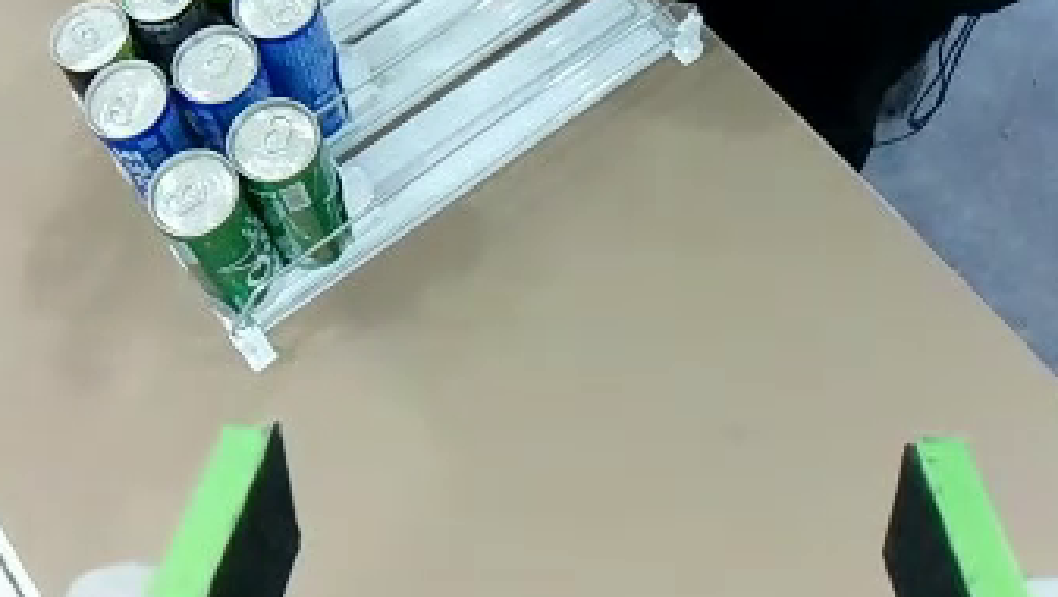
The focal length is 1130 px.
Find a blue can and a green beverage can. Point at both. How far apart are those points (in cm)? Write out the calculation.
Blue can: at (130, 114), depth: about 60.7 cm
Green beverage can: at (202, 208), depth: about 58.2 cm
Difference in the image plane: about 7.3 cm
Depth difference = 60.7 - 58.2 = 2.5 cm
Straight-line distance = sqrt(difference in the image plane^2 + depth difference^2) = sqrt(7.3^2 + 2.5^2) = 7.7 cm
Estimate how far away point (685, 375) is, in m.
0.69
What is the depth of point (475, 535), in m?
0.64
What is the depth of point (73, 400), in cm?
66.9
